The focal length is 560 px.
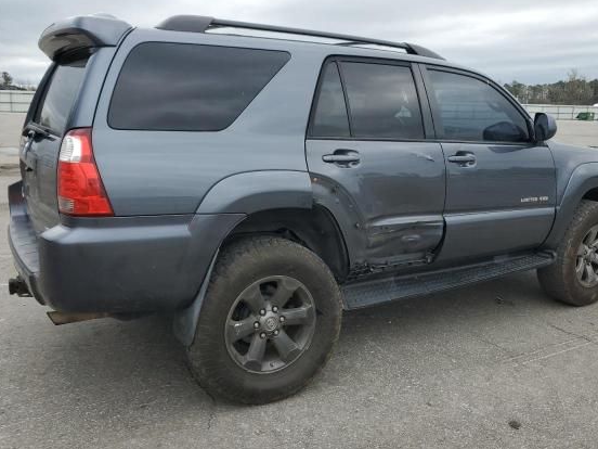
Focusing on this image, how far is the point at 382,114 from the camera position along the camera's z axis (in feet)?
11.2

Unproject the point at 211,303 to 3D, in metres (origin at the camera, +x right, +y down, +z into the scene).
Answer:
(-0.42, 0.38, 2.74)

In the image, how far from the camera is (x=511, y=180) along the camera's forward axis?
3.90m

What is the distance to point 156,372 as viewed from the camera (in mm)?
3308

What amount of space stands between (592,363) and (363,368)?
4.69 ft

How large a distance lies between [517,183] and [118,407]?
2921 mm

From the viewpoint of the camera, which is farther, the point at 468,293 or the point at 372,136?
the point at 468,293

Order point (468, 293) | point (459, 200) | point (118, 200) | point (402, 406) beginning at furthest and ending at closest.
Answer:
point (468, 293), point (459, 200), point (402, 406), point (118, 200)

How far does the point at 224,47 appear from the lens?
290 centimetres

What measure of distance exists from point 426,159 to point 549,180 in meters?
1.25

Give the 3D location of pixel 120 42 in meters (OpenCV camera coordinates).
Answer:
(-0.84, -0.85, 2.64)

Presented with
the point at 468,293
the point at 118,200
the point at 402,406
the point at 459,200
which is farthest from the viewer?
the point at 468,293

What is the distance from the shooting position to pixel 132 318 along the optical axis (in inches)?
110

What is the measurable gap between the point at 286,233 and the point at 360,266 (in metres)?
0.50

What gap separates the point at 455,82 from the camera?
3.81 metres

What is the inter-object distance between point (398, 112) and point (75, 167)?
193cm

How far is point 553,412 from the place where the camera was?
293 cm

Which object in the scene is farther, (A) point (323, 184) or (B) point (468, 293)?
(B) point (468, 293)

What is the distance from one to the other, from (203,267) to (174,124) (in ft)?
2.29

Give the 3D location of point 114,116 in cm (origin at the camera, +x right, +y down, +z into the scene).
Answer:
(-84, -49, 256)

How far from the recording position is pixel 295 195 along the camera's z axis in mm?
2906

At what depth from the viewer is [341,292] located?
3.40m

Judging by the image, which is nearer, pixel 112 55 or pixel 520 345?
pixel 112 55
